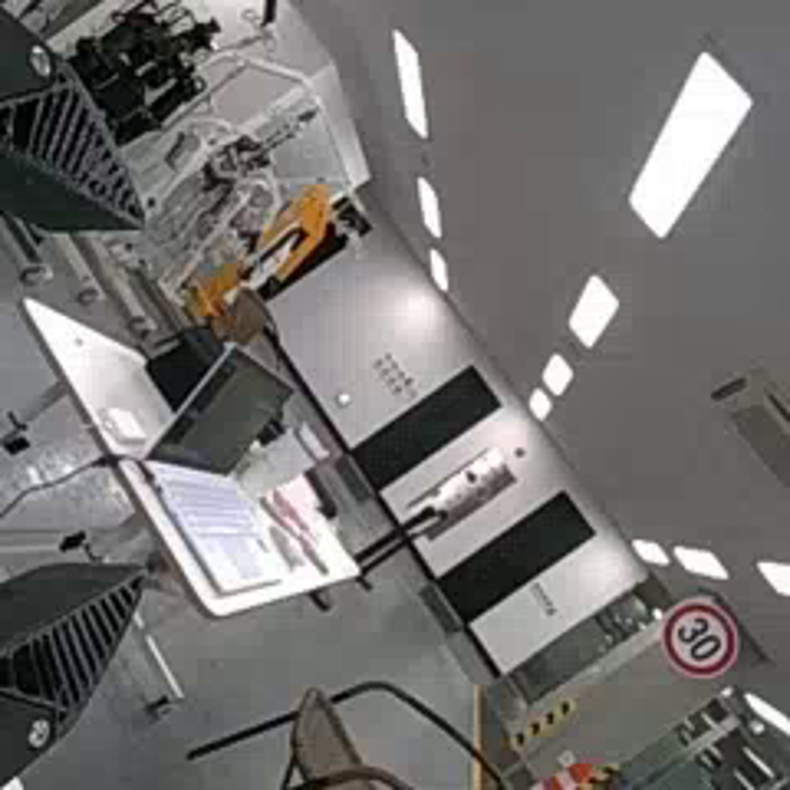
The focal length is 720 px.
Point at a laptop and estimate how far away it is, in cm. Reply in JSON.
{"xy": [238, 396], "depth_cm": 124.3}
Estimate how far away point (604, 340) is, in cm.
549.0
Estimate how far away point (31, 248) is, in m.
3.354
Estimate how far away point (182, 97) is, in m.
3.161
